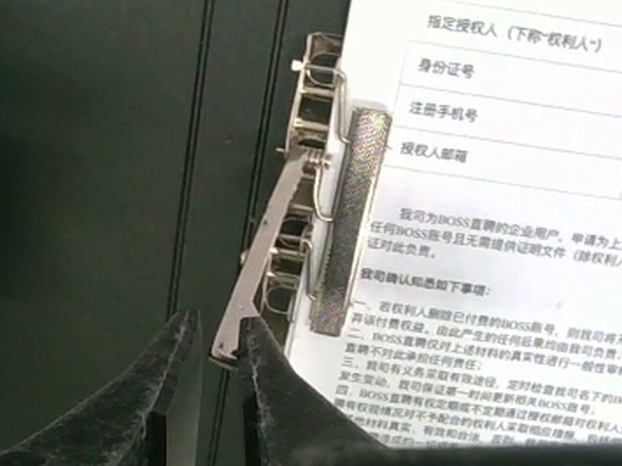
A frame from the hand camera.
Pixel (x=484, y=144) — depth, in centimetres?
19.6

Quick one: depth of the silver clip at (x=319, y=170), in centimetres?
19.4

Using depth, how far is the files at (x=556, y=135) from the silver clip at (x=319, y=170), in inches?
2.6

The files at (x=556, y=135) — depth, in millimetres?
197

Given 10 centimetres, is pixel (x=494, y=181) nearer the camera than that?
No

